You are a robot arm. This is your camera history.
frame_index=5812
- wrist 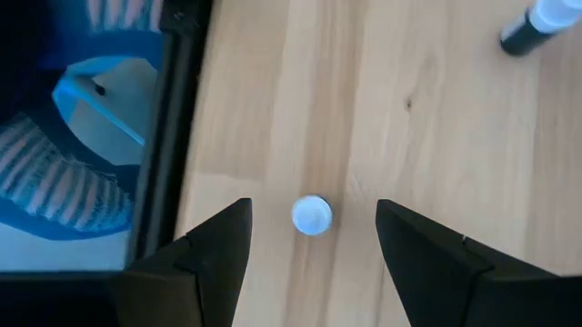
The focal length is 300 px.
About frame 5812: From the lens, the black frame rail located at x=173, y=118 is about 18 centimeters away.
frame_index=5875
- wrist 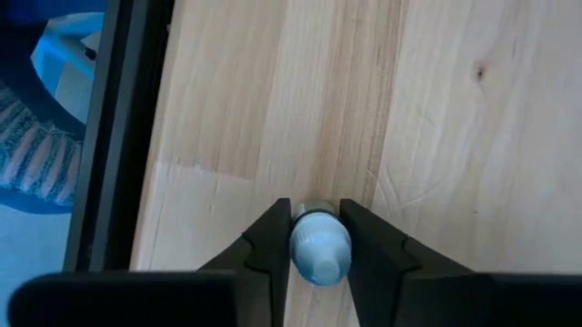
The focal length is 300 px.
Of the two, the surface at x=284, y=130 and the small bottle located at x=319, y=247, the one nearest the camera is the small bottle located at x=319, y=247.
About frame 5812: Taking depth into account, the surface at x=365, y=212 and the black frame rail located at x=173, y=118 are 13 centimeters apart.
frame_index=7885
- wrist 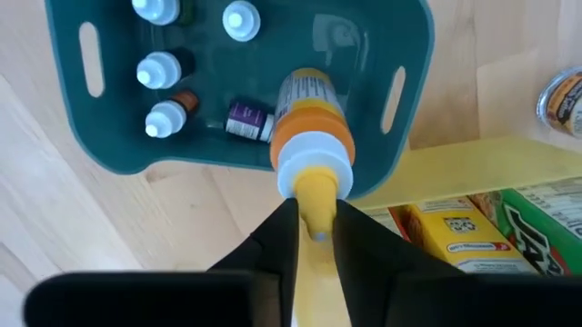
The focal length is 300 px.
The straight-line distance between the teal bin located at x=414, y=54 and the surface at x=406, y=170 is 7 centimeters.
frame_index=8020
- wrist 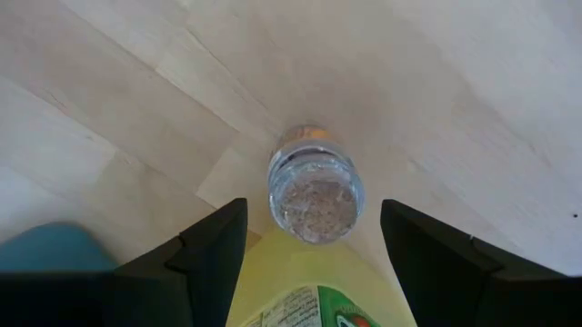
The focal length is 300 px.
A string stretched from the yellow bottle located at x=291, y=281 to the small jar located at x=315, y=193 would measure 4 centimeters.
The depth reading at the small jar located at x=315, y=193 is 11 centimeters.
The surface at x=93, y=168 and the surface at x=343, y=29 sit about 16 centimeters from each other.
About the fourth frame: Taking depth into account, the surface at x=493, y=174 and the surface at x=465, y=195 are 2 centimeters apart.
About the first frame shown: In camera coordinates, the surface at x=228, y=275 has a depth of 8 centimeters.
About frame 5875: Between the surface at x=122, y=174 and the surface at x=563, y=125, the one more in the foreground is the surface at x=563, y=125.
